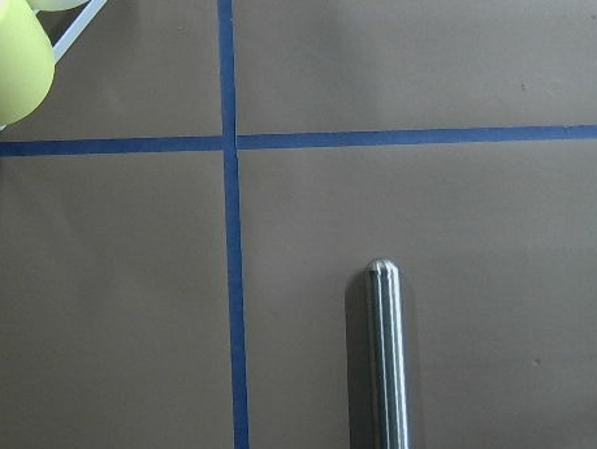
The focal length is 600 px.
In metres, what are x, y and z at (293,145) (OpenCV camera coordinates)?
(-0.004, -0.054, 0.416)

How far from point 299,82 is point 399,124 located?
0.244ft

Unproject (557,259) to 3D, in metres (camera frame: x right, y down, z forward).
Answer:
(0.179, 0.025, 0.421)

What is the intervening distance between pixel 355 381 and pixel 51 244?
223mm

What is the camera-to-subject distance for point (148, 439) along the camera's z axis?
0.393 metres

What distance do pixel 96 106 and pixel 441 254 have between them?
254mm

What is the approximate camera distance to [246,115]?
0.415 m

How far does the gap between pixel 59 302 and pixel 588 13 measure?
1.362 feet

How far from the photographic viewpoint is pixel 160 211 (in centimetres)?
40.6

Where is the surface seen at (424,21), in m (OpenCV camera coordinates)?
(0.087, -0.140, 0.428)

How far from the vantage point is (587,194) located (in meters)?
0.425

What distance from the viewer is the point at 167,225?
1.330 ft

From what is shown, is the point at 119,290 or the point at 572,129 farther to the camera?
the point at 572,129

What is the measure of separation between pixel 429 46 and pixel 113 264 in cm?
26.2

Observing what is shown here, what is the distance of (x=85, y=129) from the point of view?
40.7 centimetres

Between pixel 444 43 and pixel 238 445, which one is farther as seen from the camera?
pixel 444 43

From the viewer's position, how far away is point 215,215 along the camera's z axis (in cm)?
40.8

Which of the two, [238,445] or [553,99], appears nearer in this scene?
[238,445]

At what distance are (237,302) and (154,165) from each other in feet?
0.352

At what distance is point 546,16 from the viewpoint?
1.422 feet

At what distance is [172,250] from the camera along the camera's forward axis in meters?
0.404
